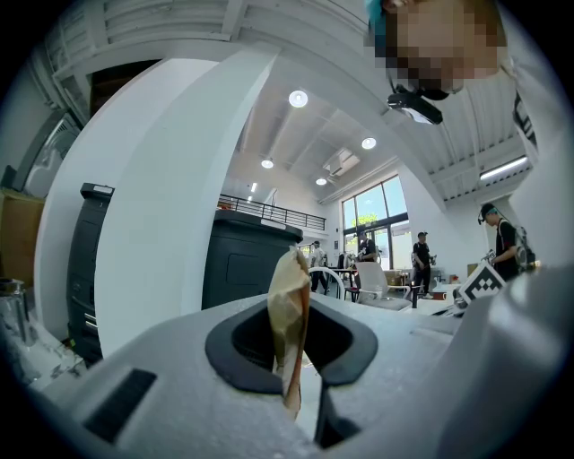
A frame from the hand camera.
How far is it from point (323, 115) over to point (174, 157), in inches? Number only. 195.6
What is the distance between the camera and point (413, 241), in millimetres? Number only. 3256
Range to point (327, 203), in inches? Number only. 275.2
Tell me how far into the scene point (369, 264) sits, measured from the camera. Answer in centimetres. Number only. 151.9
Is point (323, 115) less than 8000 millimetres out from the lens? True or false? True
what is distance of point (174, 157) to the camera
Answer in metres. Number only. 0.222
